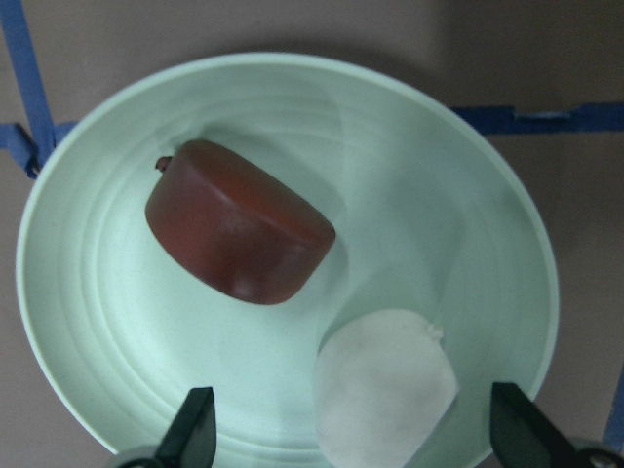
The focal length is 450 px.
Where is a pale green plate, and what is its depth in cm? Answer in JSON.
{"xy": [443, 238], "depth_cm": 16.9}
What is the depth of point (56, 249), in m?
0.170
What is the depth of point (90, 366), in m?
0.193
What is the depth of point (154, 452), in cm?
11.2
